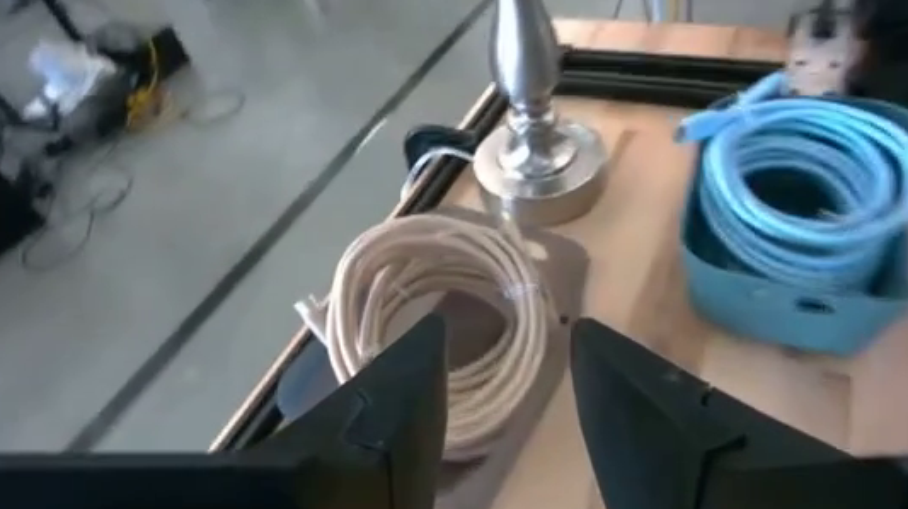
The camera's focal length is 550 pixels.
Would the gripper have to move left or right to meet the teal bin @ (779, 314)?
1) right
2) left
1

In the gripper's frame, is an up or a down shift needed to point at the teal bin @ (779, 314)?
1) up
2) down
2

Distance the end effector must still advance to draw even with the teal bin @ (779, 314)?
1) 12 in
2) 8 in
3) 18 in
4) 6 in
2

